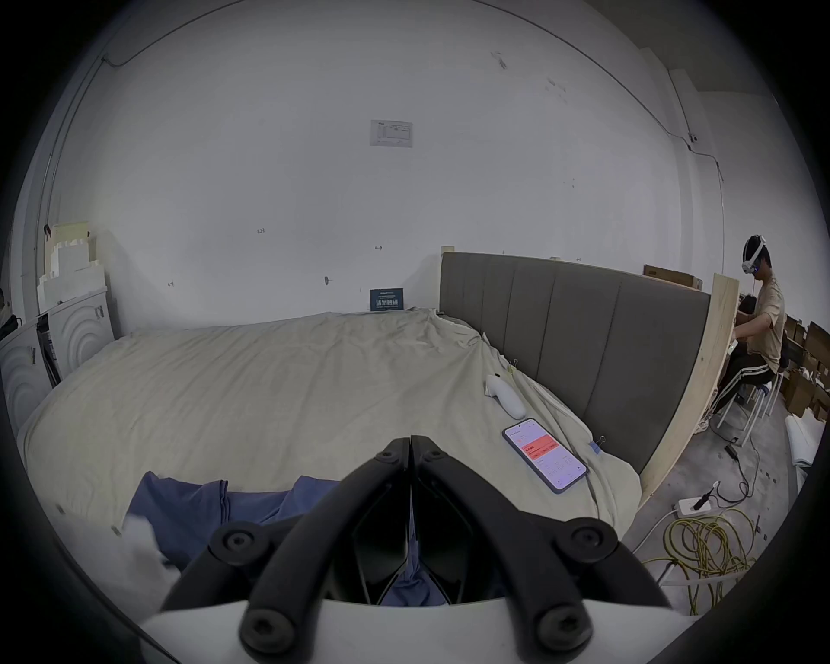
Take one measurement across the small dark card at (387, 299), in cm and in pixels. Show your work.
Real size ≈ 17.4 cm
Endpoints: (370, 300), (403, 299)
Apparent size = sqrt((403 - 370)^2 + (300 - 299)^2) = 33 px
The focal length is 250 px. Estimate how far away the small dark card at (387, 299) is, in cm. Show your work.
Distance from the camera = focal length * real size / apparent size = 250 * 17.4 / 33 = 131.8 cm
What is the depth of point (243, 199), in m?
0.924
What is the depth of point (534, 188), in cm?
126.5
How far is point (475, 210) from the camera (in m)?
1.241
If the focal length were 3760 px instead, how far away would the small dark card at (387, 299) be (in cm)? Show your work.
Distance from the camera = focal length * real size / apparent size = 3760 * 17.4 / 33 = 1982.5 cm
